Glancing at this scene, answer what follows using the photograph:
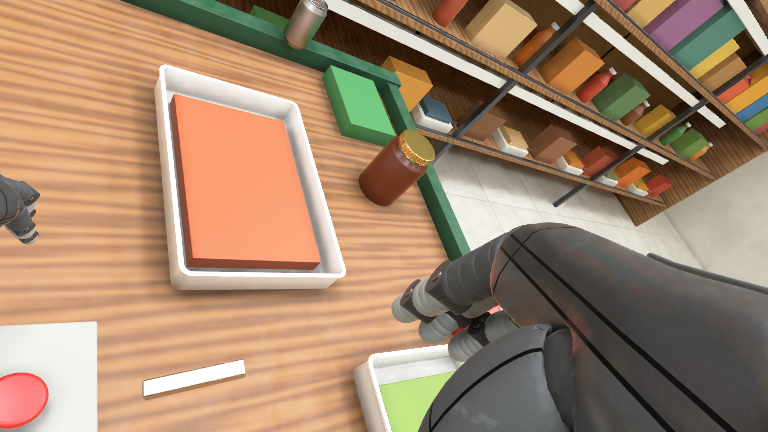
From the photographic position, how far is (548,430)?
68 mm

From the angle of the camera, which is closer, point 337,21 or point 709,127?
point 337,21

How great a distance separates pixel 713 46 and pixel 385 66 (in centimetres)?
186.8

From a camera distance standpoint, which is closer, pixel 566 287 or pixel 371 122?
pixel 566 287

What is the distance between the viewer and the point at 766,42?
2.594 metres

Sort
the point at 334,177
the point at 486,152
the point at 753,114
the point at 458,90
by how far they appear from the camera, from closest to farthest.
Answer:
the point at 334,177 → the point at 486,152 → the point at 458,90 → the point at 753,114

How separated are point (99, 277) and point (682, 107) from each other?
516.4 cm

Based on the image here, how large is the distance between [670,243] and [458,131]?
393.7cm

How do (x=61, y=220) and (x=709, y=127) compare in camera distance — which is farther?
(x=709, y=127)

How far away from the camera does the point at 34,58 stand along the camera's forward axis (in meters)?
0.703

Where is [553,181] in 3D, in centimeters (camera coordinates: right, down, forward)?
(147.2, -30.0, 396.3)

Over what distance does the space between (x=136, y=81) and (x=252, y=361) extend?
0.530 metres

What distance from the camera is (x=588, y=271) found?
7.9 centimetres

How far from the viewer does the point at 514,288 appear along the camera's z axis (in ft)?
0.314

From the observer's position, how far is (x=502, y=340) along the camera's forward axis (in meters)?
0.079

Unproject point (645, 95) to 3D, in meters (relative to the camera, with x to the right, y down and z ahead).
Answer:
(1.555, -0.716, 2.713)

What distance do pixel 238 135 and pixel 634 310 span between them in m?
0.836

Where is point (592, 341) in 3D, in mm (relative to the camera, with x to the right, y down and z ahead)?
(30, 18, 65)

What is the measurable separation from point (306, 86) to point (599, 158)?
9.144ft

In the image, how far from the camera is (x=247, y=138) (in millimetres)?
838

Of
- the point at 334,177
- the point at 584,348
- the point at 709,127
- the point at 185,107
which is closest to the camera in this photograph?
the point at 584,348

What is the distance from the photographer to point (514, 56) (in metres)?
2.196

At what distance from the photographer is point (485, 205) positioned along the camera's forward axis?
296.3 cm
